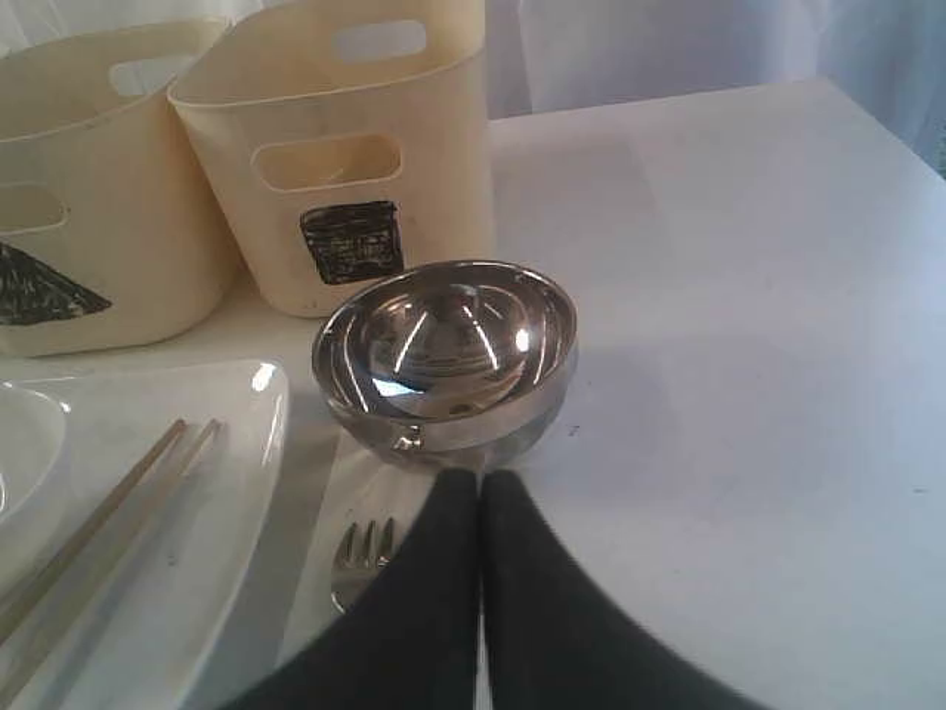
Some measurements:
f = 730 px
In 3D, how far are the fingertips from the steel bowl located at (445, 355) in millimetres? A rough figure will do. Leave out the unit.
Answer:
250
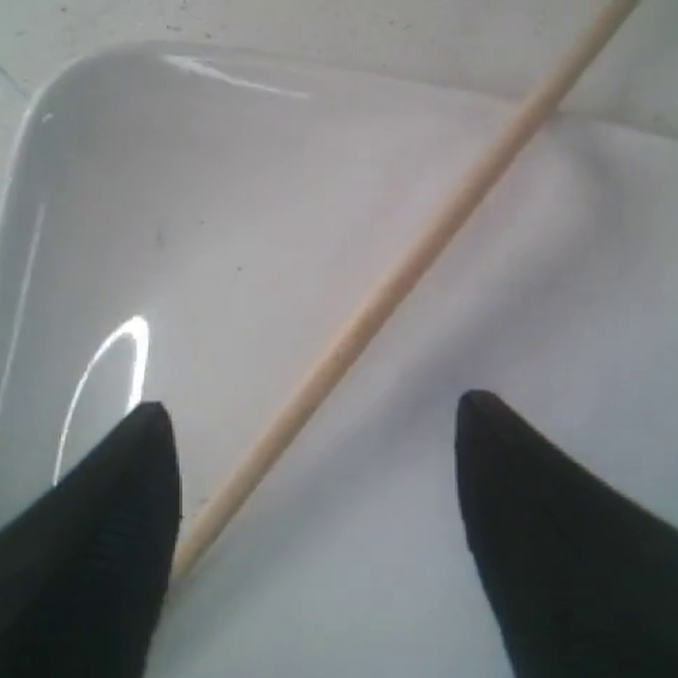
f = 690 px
In 3D, how far are the fingertips from the plate located at (276, 212) in millimetres? A rough figure will do. Leave out the unit.
Answer:
101
